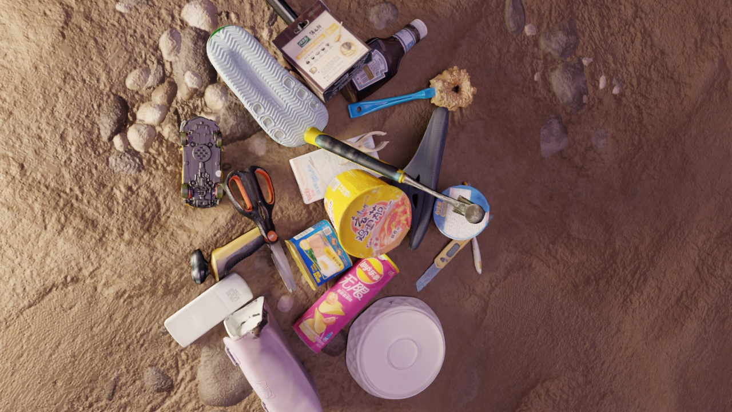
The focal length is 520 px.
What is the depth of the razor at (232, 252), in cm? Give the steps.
Opposite edges: (190, 271), (265, 243)
True span across the view ~ 13.7 cm
Span in the image = sqrt((265 - 190)**2 + (271 - 243)**2) = 80 px
Depth = focal length * true span / span in the image = 520 * 13.7 / 80 = 89.0 cm
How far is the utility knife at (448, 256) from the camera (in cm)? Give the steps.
Opposite edges: (415, 283), (481, 263)
True span across the view ~ 13.6 cm
Span in the image = sqrt((481 - 415)**2 + (283 - 263)**2) = 69 px
Depth = focal length * true span / span in the image = 520 * 13.6 / 69 = 102.5 cm
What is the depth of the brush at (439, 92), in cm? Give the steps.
Opposite edges: (349, 117), (468, 75)
True span across the view ~ 23.6 cm
Span in the image = sqrt((468 - 349)**2 + (117 - 75)**2) = 126 px
Depth = focal length * true span / span in the image = 520 * 23.6 / 126 = 97.4 cm
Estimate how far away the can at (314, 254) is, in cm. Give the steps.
Opposite edges: (303, 230), (331, 278)
True span across the view ~ 10.0 cm
Span in the image = sqrt((331 - 303)**2 + (278 - 230)**2) = 56 px
Depth = focal length * true span / span in the image = 520 * 10.0 / 56 = 92.9 cm
